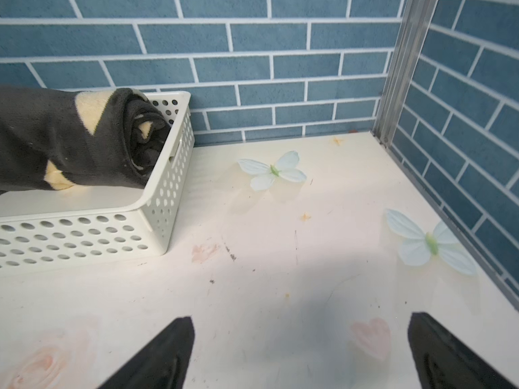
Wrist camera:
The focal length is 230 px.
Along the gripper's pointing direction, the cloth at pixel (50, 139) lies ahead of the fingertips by 20.9 centimeters.
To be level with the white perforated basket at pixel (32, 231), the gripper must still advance 11.1 centimeters.
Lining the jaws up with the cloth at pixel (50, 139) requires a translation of 29.9 centimeters to the left and 1.8 centimeters up.
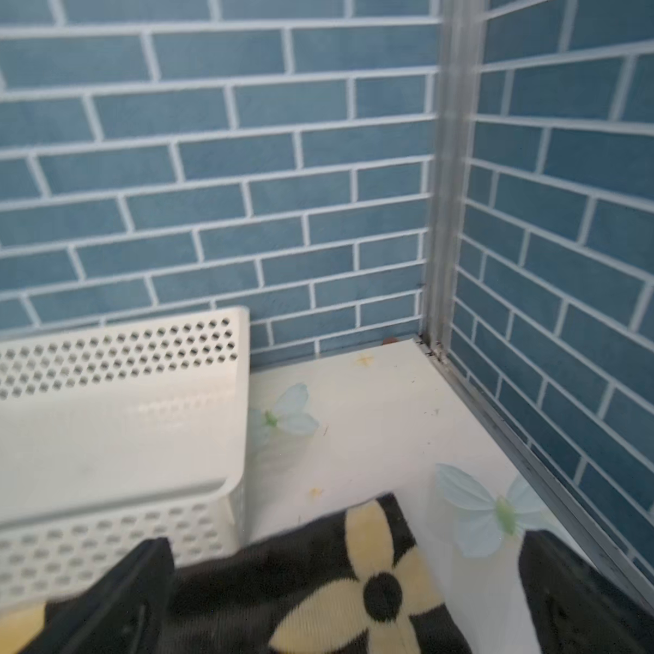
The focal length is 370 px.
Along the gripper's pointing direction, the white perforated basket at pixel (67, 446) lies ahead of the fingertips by 23.1 centimeters.
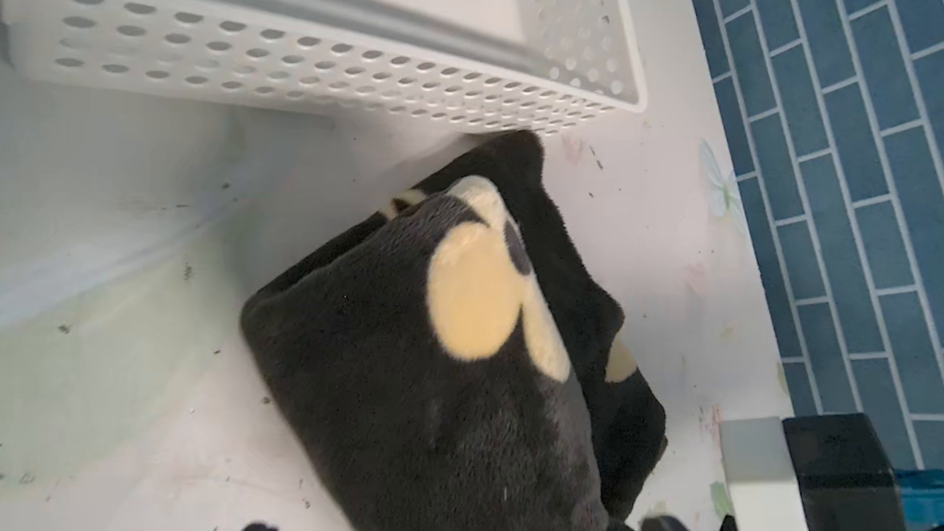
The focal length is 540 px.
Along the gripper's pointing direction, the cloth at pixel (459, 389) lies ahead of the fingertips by 8.2 centimeters.
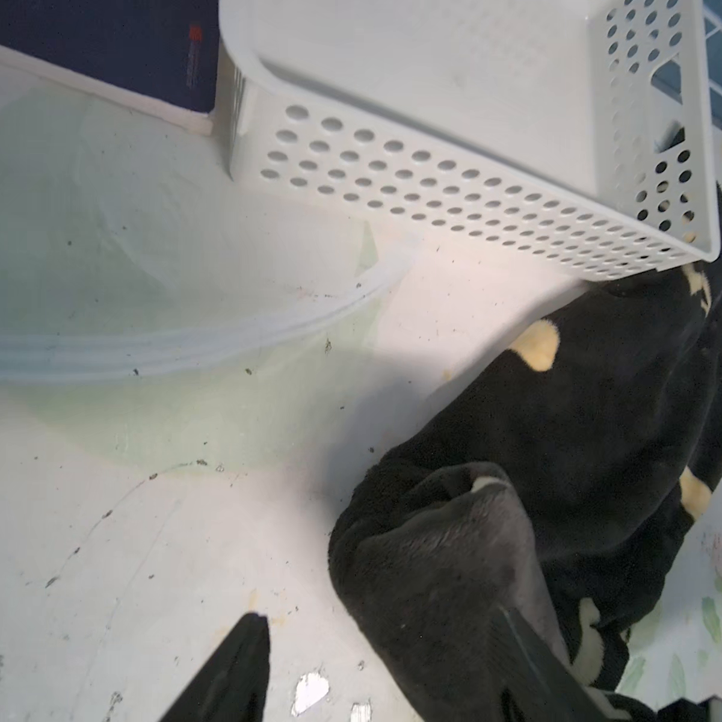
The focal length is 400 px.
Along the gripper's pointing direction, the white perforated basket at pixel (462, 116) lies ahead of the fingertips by 27.1 centimeters.
